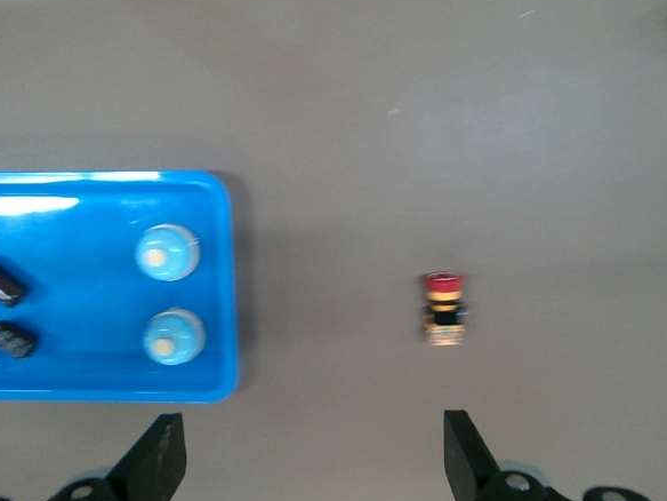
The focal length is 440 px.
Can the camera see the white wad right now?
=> no
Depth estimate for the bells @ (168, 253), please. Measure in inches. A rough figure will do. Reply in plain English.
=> Along the camera's viewing axis, the bells @ (168, 253) is 19 in out.
